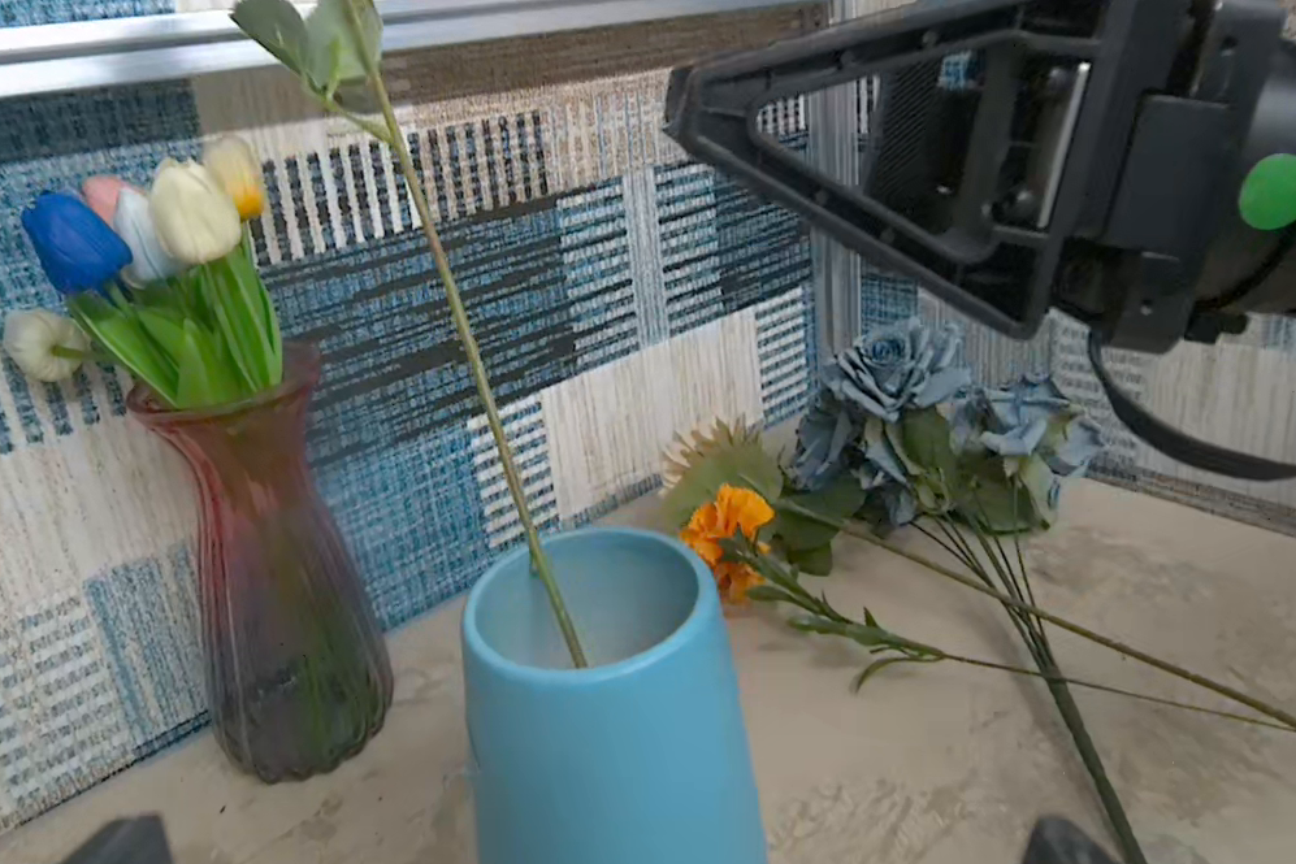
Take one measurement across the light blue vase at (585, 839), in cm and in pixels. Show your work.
True span: about 7.8 cm
Opposite edges: (475, 853), (761, 819)
Span in the image = sqrt((761 - 475)^2 + (853 - 819)^2) = 288 px
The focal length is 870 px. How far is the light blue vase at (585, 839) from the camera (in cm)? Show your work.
Distance from the camera = focal length * true span / span in the image = 870 * 7.8 / 288 = 23.6 cm
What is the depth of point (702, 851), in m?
0.225
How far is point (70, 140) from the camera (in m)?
0.486
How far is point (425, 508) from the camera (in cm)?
66.5
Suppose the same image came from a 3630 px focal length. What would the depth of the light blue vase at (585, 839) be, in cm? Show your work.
Distance from the camera = focal length * true span / span in the image = 3630 * 7.8 / 288 = 98.3 cm
